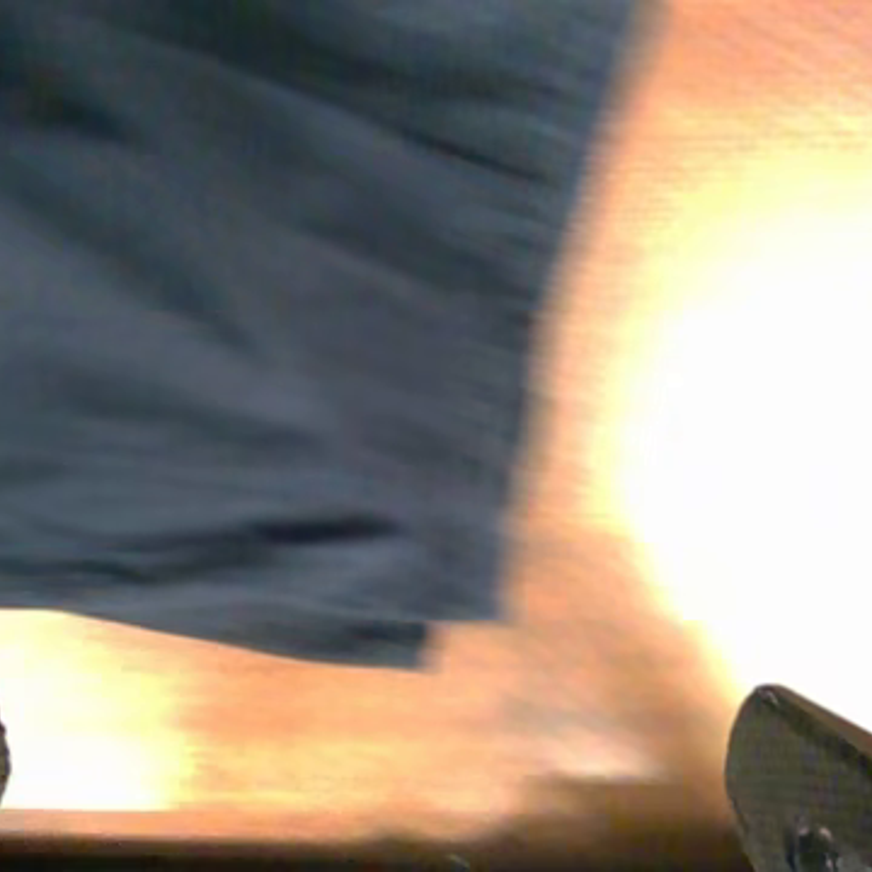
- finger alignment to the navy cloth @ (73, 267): Left by 81 millimetres; up by 23 millimetres.
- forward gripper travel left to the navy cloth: 141 millimetres.
